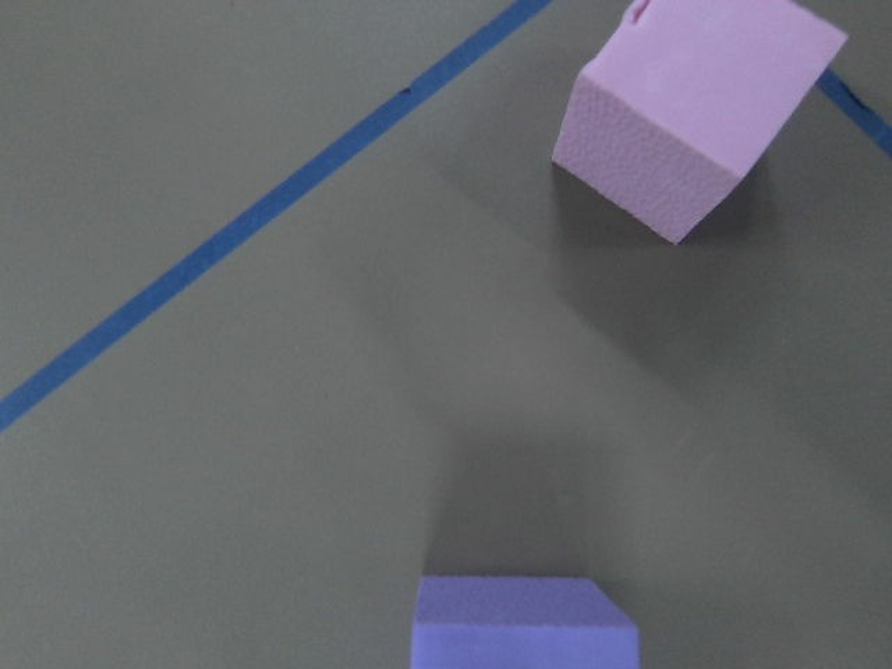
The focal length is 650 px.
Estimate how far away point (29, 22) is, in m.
0.272
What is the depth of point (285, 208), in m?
0.259
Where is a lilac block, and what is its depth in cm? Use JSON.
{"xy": [694, 84], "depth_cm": 20.2}
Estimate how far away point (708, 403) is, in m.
0.246
